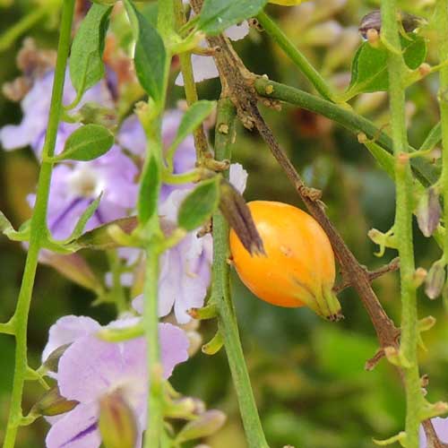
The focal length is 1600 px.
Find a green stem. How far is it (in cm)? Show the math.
Location: (343, 120)
Edges: (257, 79), (436, 172)
Size in pixels = √((436 - 257)² + (172 - 79)²) = 202 px
Actual size ≈ 1.8 cm
Distance = focal length × actual size / size in pixels = 1600 × 1.8 / 202 = 14.3 cm
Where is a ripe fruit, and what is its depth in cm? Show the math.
Location: (288, 260)
Edges: (248, 202), (331, 320)
Size in pixels = √((331 - 248)² + (320 - 202)²) = 144 px
Actual size ≈ 1.2 cm
Distance = focal length × actual size / size in pixels = 1600 × 1.2 / 144 = 13.3 cm
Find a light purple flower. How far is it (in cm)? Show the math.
Location: (186, 261)
Edges: (168, 313), (233, 164)
Size in pixels = √((233 - 168)² + (313 - 164)²) = 163 px
Actual size ≈ 1.6 cm
Distance = focal length × actual size / size in pixels = 1600 × 1.6 / 163 = 15.7 cm
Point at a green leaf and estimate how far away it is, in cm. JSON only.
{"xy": [89, 49], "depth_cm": 15.0}
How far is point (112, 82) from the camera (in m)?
0.197
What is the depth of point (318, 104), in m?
0.142
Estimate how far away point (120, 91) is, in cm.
19.7
